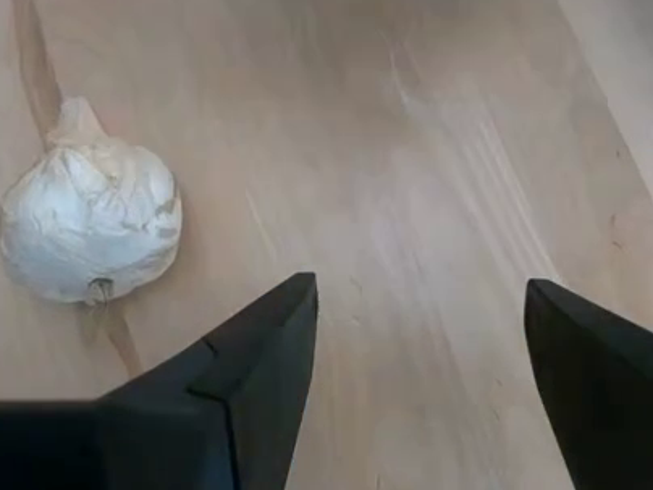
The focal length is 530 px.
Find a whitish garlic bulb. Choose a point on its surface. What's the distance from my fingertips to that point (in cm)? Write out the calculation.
Where the fingertips would meet: pixel (428, 295), depth ≈ 10.9 cm
Whitish garlic bulb: pixel (89, 212), depth ≈ 12.7 cm
Ahead = object depth − fingertip depth = 12.7 − 10.9 = 1.8 cm
Right of the fingertips ≈ -8.0 cm
Down from the fingertips ≈ -1.7 cm
Straight-line distance = √(ahead² + right² + down²) = √(1.8² + (-8.0)² + (-1.7)²) = 8.4 cm
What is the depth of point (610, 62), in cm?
20.7
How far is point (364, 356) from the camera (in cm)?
16.9
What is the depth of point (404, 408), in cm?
16.7
